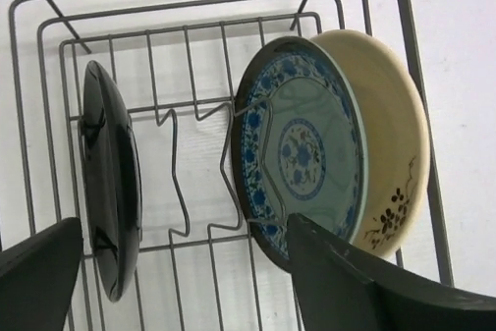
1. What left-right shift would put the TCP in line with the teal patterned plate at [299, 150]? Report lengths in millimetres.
72 millimeters to the right
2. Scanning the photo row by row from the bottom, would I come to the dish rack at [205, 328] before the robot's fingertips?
yes
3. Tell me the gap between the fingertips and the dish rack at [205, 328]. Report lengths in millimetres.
206 millimeters
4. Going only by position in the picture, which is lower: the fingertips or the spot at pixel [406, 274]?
the spot at pixel [406, 274]
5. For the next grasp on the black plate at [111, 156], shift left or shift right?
left
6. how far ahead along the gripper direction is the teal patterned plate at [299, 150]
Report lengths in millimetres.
94 millimeters
